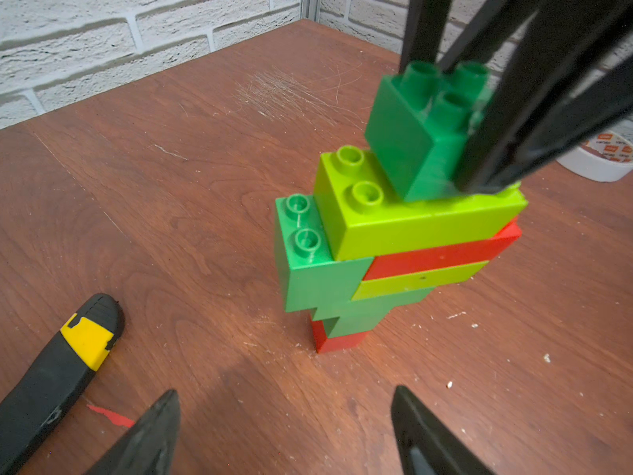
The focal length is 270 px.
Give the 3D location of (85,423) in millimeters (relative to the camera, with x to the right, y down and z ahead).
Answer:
(-152, 115, 156)

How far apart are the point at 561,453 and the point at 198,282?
0.287 meters

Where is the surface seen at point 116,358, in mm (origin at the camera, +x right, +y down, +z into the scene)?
(-149, 84, 180)

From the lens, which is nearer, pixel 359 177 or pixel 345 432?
pixel 359 177

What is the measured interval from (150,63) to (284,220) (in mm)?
507

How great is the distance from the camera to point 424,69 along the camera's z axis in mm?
80

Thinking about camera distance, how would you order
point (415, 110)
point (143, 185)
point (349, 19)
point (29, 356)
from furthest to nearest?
point (349, 19) → point (143, 185) → point (29, 356) → point (415, 110)

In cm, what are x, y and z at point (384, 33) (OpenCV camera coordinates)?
(14.2, -40.9, 60.0)

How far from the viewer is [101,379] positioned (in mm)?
171

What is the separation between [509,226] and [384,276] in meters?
0.046

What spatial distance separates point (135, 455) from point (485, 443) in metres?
0.218

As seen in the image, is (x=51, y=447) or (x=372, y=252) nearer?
(x=372, y=252)

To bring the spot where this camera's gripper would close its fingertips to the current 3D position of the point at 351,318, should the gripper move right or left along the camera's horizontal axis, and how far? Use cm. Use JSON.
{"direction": "right", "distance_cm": 2.7}

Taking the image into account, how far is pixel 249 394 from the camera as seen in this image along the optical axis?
18.2 cm

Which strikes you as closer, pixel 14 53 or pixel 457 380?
pixel 457 380

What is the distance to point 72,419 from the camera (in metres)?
0.156

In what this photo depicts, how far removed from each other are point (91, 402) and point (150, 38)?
0.496 meters

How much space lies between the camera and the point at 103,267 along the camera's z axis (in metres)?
0.219

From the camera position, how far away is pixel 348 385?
7.69 inches

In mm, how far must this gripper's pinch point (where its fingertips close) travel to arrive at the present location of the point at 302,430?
107

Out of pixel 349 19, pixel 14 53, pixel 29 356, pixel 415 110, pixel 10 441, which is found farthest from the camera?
pixel 349 19

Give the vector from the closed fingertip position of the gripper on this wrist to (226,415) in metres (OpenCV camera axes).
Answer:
(-0.052, 0.060, 0.079)

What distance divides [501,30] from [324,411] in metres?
0.202

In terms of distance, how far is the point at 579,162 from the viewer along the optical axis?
37.6 centimetres

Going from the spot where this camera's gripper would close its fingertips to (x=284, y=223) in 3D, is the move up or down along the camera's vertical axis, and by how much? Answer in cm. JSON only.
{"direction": "up", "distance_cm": 5.7}

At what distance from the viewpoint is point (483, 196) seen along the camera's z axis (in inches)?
3.48

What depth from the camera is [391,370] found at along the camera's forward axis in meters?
0.206
